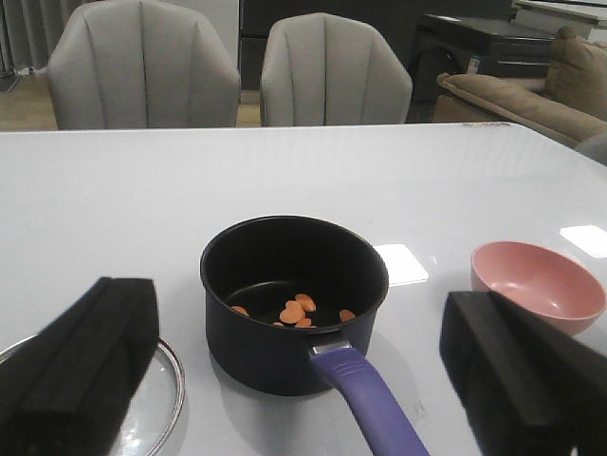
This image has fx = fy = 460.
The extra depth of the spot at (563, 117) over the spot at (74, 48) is 34.1 centimetres.
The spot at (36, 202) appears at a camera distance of 63.0 centimetres.
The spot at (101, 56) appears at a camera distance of 121.6 centimetres.
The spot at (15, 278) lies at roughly 49.8 centimetres from the camera.
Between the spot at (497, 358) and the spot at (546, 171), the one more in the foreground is the spot at (497, 358).
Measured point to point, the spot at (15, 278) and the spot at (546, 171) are 88.6 centimetres apart.
